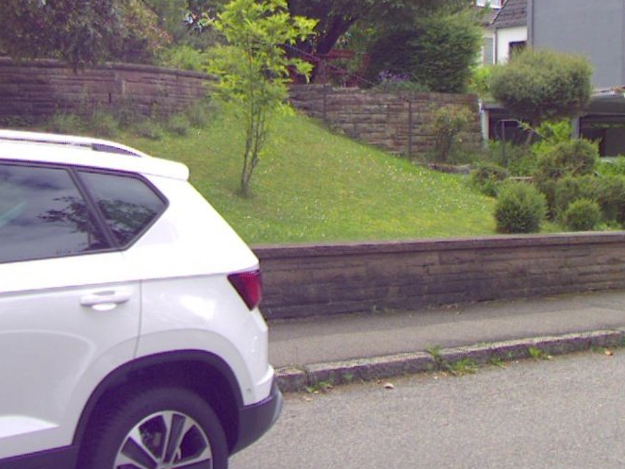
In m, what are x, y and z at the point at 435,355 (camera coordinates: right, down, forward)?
(0.90, 0.89, 7.57)

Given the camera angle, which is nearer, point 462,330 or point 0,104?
point 462,330

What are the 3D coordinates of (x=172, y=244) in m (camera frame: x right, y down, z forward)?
(-0.57, 0.04, 3.76)

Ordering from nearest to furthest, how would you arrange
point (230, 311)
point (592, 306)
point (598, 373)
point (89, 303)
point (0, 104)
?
point (89, 303), point (230, 311), point (598, 373), point (592, 306), point (0, 104)

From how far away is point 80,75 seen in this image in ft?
39.9

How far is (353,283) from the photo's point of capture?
9.07 meters

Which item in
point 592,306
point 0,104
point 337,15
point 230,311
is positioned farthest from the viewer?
point 337,15

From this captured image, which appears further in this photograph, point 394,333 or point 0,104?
point 0,104

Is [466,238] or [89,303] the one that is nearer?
[89,303]

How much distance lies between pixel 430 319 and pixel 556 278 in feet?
10.1

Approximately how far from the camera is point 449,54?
719 inches

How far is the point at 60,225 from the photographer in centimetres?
348

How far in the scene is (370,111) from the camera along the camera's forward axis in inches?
663

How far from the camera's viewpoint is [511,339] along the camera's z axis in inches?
323

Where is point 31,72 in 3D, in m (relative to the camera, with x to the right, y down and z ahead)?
(-3.67, -2.04, 11.69)

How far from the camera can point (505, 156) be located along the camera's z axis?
1705cm

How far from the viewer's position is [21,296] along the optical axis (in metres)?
3.19

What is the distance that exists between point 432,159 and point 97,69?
21.6 feet

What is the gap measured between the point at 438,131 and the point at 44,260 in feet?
46.4

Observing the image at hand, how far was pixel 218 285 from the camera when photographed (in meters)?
3.85

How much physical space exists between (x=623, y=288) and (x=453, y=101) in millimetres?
7704

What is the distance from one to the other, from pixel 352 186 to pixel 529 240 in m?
2.48

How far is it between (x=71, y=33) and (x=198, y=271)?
23.0 feet
